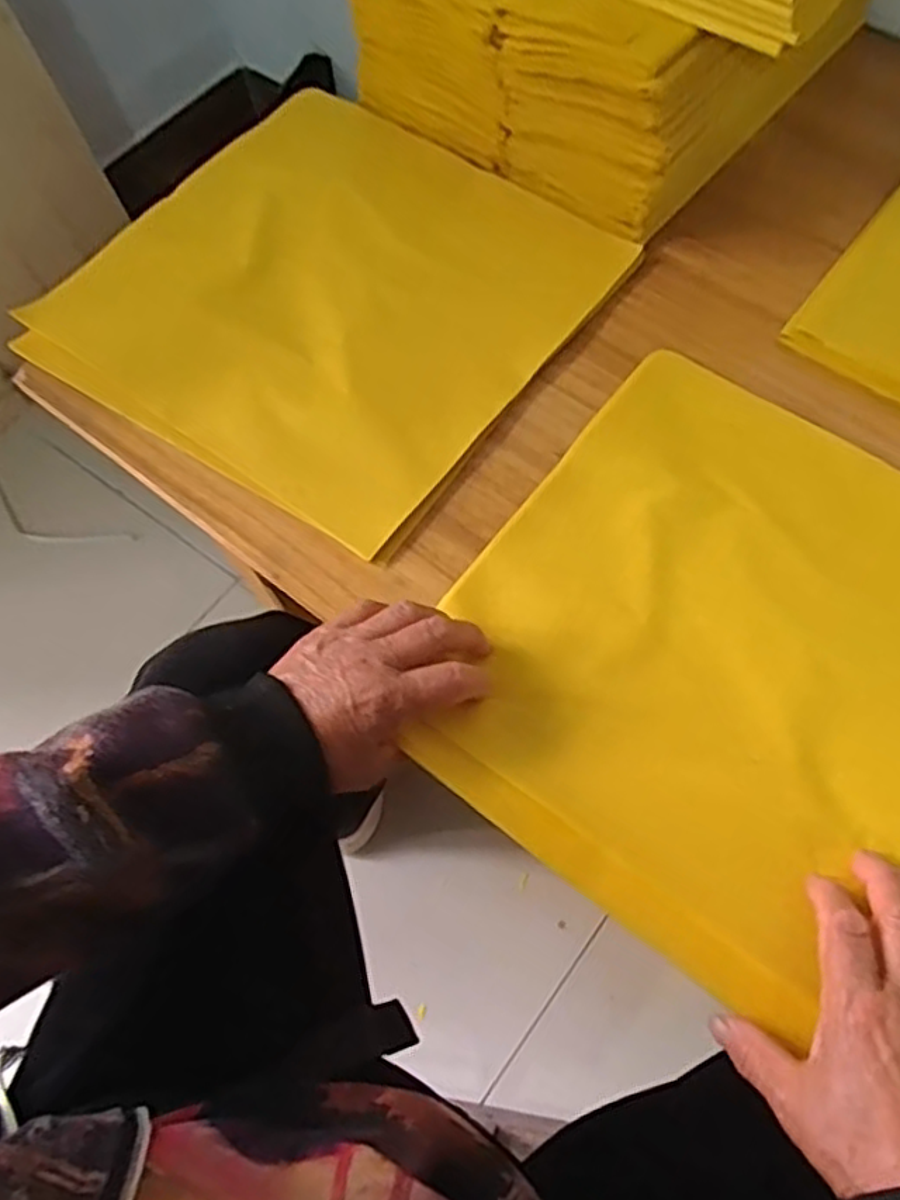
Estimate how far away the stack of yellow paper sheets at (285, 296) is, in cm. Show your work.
Endpoints: (11, 344), (638, 249)
Real size: about 43.5 cm
Size in the image = sqrt((638 - 11)^2 + (344 - 249)^2) = 634 px
Focal length: about 810 px
Distance from the camera = focal length * real size / size in the image = 810 * 43.5 / 634 = 55.6 cm
